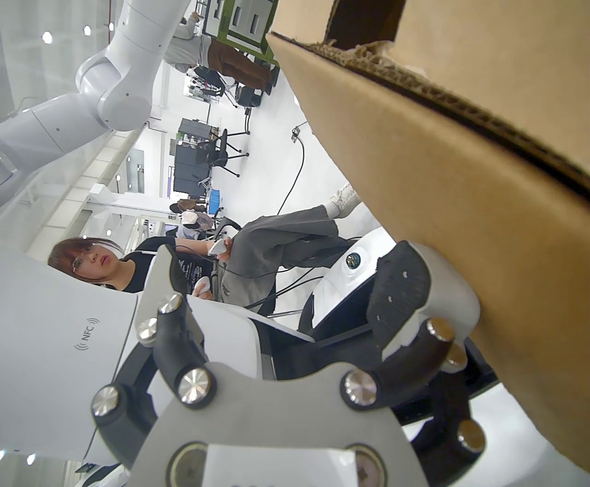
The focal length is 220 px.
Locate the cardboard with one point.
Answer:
[461, 162]

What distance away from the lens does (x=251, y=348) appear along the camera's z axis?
0.343 metres

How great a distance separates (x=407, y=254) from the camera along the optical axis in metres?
0.089

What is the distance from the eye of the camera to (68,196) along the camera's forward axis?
13.834 feet

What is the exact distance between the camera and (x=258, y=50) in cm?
134.5

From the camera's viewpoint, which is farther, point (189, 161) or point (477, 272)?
point (189, 161)

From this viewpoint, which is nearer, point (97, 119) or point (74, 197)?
point (97, 119)

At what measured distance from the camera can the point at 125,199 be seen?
15.253ft

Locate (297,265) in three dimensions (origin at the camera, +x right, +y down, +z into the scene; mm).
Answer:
(50, 95, 787)

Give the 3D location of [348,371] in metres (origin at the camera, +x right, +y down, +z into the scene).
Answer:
(0.018, 0.037, 0.061)

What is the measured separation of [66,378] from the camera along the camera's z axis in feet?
0.698

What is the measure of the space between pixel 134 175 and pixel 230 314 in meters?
5.588

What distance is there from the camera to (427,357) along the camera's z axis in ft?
0.208

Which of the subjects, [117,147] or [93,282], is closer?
[93,282]

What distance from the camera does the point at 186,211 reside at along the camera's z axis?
398.2 cm

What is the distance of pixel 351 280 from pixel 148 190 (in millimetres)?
5394

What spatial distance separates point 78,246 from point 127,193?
4.844 metres

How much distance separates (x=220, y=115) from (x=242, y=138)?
105.1 centimetres
